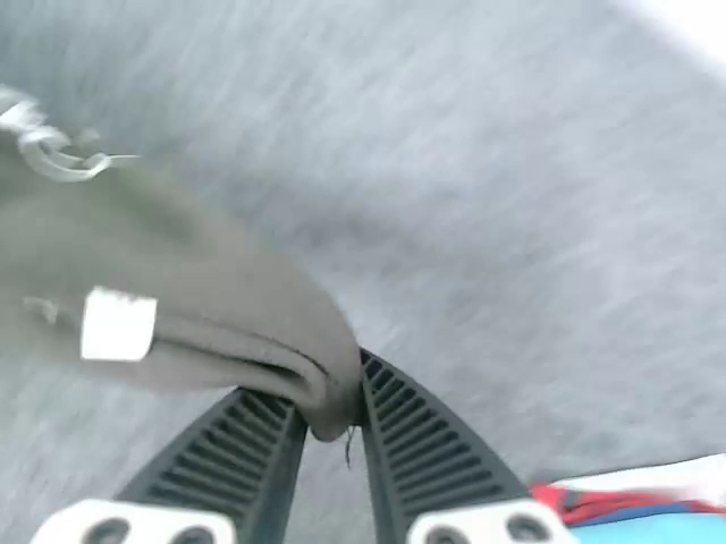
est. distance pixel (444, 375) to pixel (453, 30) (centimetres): 23.1
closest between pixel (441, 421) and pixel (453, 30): pixel (441, 421)
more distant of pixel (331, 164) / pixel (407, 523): pixel (331, 164)
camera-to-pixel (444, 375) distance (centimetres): 33.4
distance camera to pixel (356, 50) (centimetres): 32.5
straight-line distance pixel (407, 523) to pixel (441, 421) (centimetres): 2.9
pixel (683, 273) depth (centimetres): 39.4
